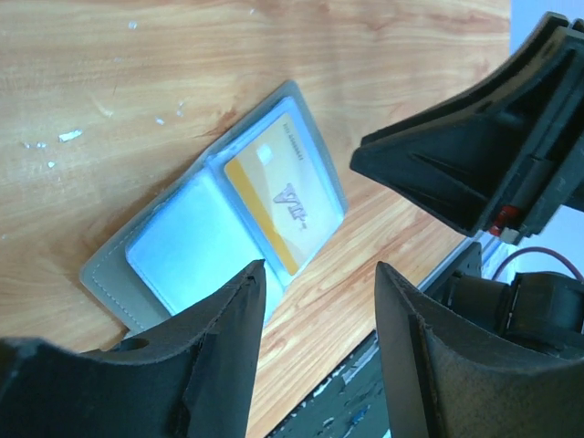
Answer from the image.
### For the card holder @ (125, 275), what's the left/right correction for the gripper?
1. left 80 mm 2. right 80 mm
1

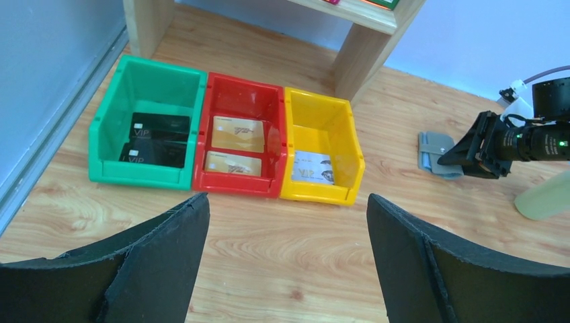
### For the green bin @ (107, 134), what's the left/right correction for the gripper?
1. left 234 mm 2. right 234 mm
1

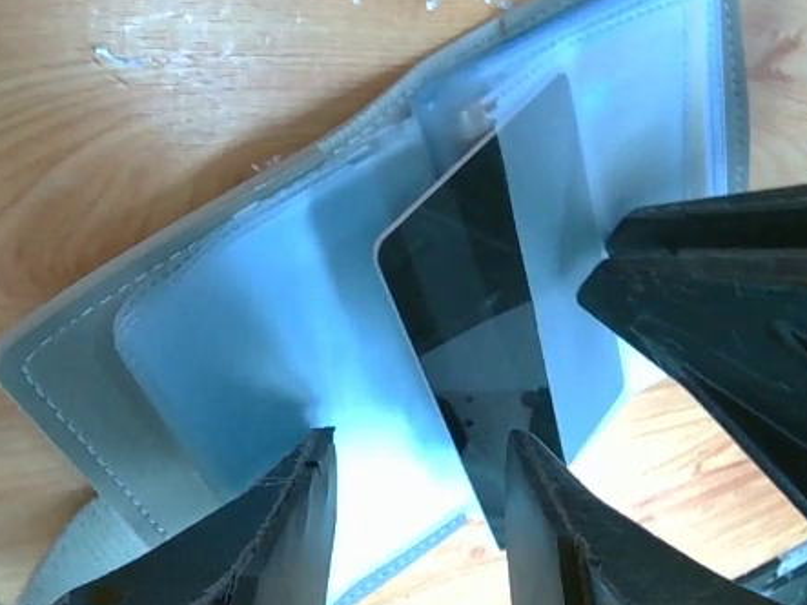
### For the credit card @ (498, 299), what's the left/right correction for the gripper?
right 15 mm

